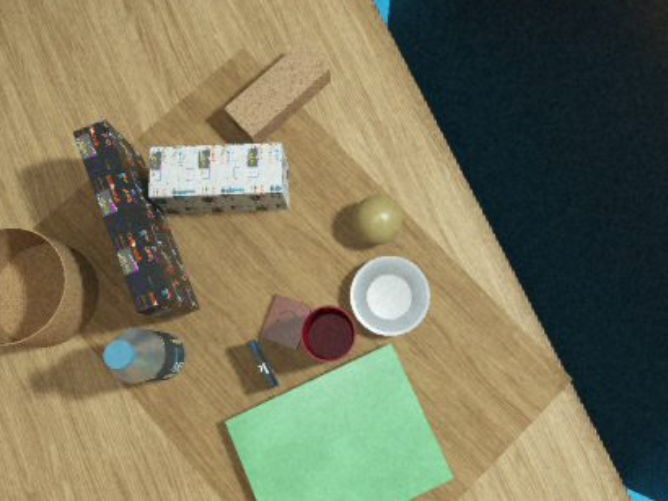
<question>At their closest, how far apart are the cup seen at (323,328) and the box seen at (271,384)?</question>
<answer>55 millimeters</answer>
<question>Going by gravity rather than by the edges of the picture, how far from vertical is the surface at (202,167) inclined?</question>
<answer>90 deg</answer>
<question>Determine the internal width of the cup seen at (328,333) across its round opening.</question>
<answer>63 millimeters</answer>
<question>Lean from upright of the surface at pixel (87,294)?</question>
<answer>0 deg</answer>
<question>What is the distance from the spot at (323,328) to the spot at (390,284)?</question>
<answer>107 millimeters</answer>
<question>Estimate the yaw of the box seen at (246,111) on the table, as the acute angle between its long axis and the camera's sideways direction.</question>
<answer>43 deg</answer>
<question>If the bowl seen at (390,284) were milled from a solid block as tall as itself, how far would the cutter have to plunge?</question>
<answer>22 millimeters</answer>
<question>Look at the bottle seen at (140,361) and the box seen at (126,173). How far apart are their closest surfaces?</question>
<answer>16 millimeters</answer>
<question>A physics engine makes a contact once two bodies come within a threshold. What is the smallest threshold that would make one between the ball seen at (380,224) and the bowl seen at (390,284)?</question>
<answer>16 millimeters</answer>
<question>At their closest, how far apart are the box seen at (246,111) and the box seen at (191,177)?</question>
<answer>26 millimeters</answer>
